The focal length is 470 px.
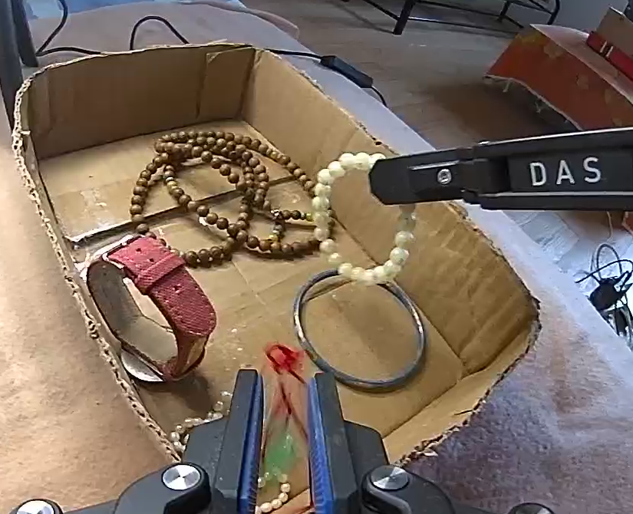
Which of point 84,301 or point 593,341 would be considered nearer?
point 84,301

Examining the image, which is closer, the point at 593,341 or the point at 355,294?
the point at 355,294

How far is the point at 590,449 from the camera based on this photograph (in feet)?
0.77

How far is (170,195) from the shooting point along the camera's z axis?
0.841 ft

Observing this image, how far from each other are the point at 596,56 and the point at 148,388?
5.830ft

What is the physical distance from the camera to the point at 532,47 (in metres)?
1.32

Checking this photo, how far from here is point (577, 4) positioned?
2193 mm

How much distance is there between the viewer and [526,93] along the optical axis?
1437 mm

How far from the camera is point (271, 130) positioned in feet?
1.03

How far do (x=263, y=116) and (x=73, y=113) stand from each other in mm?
129

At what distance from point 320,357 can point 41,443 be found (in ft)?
0.42

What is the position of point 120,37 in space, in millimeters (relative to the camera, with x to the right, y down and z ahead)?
(-181, -210, 384)

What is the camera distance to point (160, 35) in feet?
1.32

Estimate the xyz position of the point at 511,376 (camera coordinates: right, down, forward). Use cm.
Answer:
(11.5, 6.9, 25.5)

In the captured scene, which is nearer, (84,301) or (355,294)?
(84,301)

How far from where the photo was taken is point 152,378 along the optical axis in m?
0.18

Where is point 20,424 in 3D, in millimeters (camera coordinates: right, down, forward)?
(-121, 69, 157)

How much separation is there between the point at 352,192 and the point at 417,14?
78.71 inches

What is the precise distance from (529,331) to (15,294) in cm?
24.1

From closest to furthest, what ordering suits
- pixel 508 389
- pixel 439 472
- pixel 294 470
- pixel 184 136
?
pixel 294 470 < pixel 439 472 < pixel 508 389 < pixel 184 136

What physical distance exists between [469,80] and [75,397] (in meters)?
1.61

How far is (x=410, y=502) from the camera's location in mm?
73

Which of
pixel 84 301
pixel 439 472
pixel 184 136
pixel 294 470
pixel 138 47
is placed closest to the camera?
pixel 84 301
